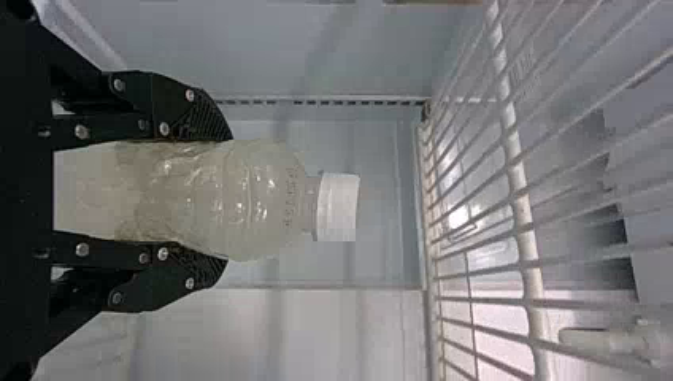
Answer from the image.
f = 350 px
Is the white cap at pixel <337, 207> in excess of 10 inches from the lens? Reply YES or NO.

NO

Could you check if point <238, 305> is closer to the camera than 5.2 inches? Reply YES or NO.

NO

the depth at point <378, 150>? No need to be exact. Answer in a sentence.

The distance from the camera to point <378, 150> is 15 inches.

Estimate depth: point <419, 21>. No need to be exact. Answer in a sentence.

Along the camera's viewing axis, point <419, 21> is 10 inches out.

